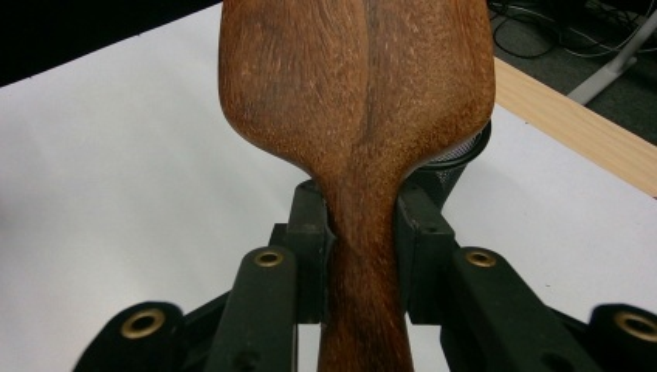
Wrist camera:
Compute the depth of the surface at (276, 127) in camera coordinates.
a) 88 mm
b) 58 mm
a
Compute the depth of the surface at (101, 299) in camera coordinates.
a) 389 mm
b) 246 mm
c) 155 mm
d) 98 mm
b
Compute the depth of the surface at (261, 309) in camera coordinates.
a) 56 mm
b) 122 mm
a
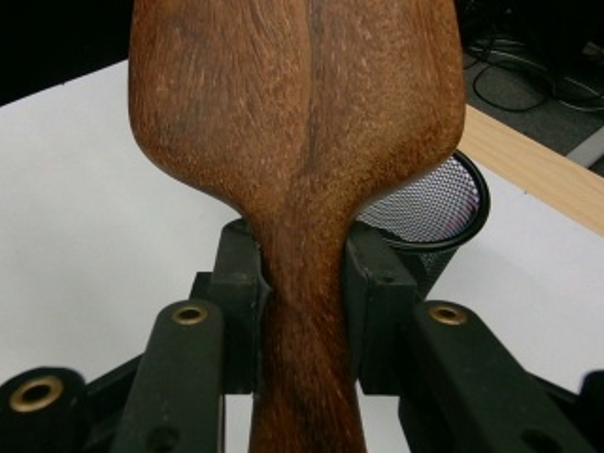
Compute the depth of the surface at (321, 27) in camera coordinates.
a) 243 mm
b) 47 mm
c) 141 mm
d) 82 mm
d
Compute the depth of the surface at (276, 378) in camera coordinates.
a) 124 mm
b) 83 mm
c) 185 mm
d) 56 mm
b
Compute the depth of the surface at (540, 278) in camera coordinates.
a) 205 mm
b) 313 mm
b
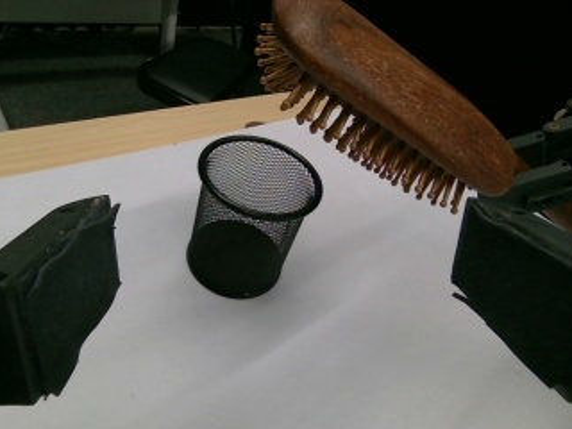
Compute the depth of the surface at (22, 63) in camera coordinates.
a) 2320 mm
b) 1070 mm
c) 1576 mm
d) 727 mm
c
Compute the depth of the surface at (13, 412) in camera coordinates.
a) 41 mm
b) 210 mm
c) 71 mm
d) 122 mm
b
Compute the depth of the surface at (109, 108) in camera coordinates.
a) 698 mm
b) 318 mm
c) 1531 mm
c
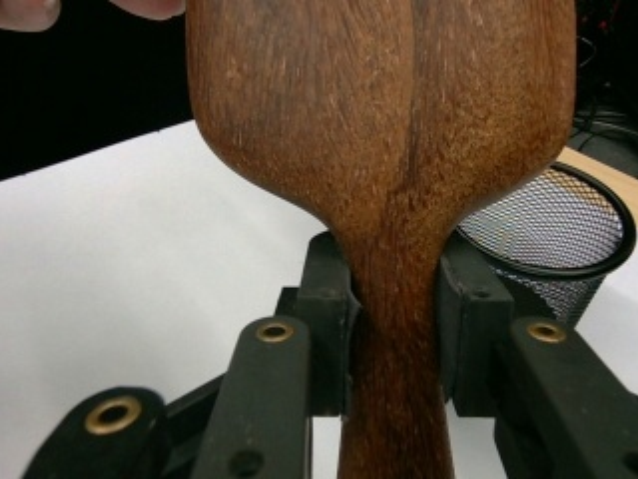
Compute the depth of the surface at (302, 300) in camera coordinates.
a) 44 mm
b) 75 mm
b
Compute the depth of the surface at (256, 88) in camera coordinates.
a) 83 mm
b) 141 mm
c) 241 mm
a
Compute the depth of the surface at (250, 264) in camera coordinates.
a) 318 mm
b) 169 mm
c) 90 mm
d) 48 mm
a
